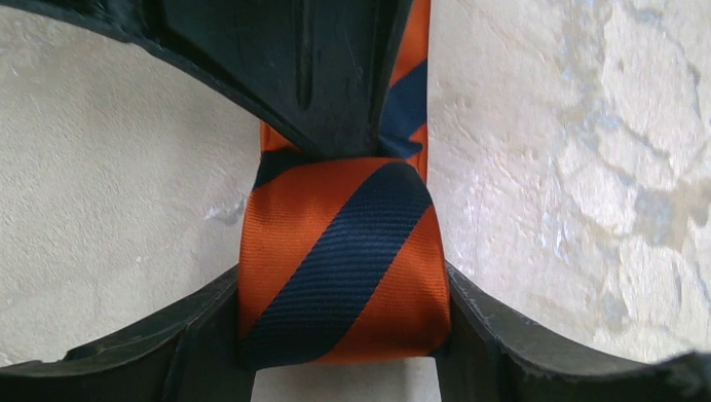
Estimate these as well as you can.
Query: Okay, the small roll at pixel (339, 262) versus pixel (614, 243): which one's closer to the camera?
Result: the small roll at pixel (339, 262)
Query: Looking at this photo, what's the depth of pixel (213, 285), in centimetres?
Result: around 12 centimetres
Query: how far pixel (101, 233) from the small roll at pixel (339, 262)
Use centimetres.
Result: around 10 centimetres
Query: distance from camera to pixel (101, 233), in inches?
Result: around 6 inches
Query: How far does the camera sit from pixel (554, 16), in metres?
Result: around 0.19 metres
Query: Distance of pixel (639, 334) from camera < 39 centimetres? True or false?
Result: true
